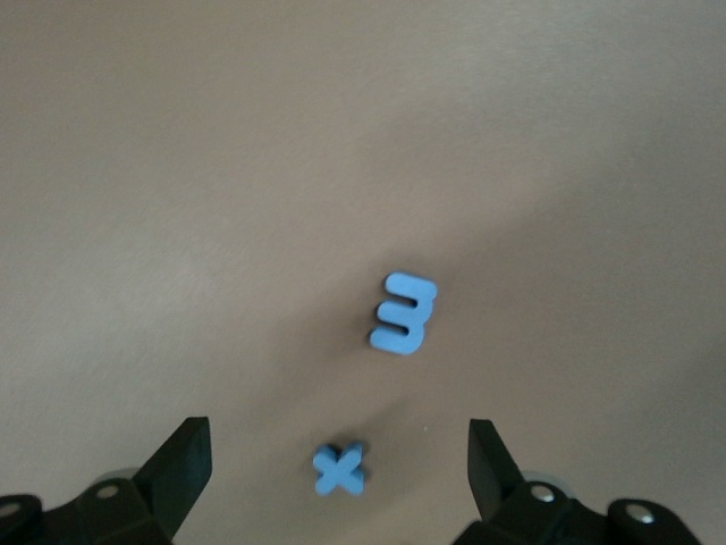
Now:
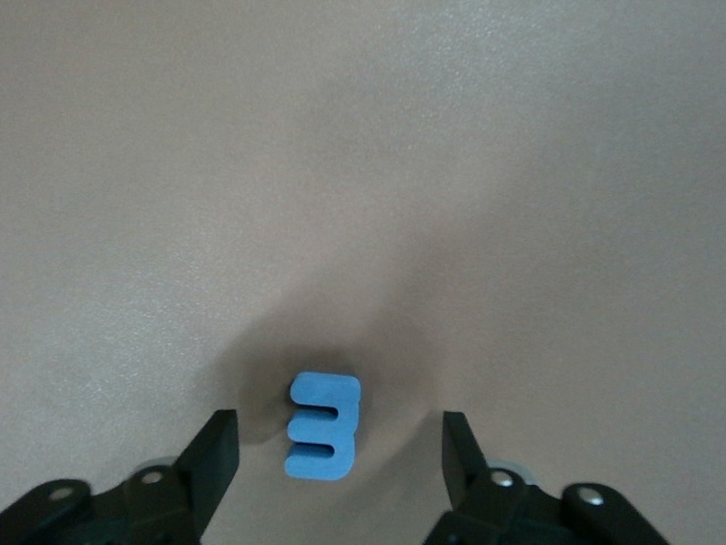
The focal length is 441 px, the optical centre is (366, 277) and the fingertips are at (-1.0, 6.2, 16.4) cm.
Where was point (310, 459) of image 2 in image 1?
[389, 335]
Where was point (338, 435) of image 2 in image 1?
[414, 321]
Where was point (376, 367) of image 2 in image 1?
[449, 278]
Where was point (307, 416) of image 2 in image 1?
[394, 303]
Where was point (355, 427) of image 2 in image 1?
[427, 317]
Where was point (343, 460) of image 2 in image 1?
[414, 340]
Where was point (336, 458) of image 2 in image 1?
[409, 337]
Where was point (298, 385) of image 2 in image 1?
[392, 279]
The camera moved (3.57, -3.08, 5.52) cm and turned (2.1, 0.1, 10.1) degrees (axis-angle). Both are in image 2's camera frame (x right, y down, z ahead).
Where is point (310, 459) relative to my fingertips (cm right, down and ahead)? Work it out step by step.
In image 1: (389, 335)
Lens distortion: small
With the camera's turn undone = (389, 335) rotated by (-2.1, -0.1, -10.1) degrees = (400, 347)
Disparity in y = 347 - 459 = -112 px
Pixels from centre = 347 - 277 = 70 px
Depth = (focal length · move down - pixels from centre · move ahead) / disparity = (441 · (-3.08) - 70 · 5.52) / (-112) = (-1358.28 - 386.4) / (-112) = -1744.68 / (-112) = 15.6 cm
Right of the camera = (x - centre x) · depth / focal length = (310 - 366) · 15.6 / 441 = -2.0 cm
Down from the camera = (y - centre y) · depth / focal length = (459 - 277) · 15.6 / 441 = 6.4 cm
Offset = (right, down, depth) - fingertips = (-2.0, 6.4, 15.6) - (-1.0, 6.2, 16.4) = (-1.0, 0.2, -0.8) cm
Would closing now pinch that exact spot? yes
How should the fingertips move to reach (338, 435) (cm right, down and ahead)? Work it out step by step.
In image 1: (414, 321)
Lens distortion: small
With the camera's turn undone = (414, 321) rotated by (-2.1, -0.1, -10.1) degrees = (422, 328)
Disparity in y = 328 - 435 = -107 px
Pixels from centre = 328 - 277 = 51 px
Depth = (focal length · move down - pixels from centre · move ahead) / disparity = (441 · (-3.08) - 51 · 5.52) / (-107) = (-1358.28 - 281.52) / (-107) = -1639.8 / (-107) = 15.3 cm
Right of the camera = (x - centre x) · depth / focal length = (338 - 366) · 15.3 / 441 = -1.0 cm
Down from the camera = (y - centre y) · depth / focal length = (435 - 277) · 15.3 / 441 = 5.5 cm
Offset = (right, down, depth) - fingertips = (-1.0, 5.5, 15.3) - (-1.0, 6.2, 16.4) = (0.0, -0.7, -1.1) cm
Would closing now pinch that exact spot? yes
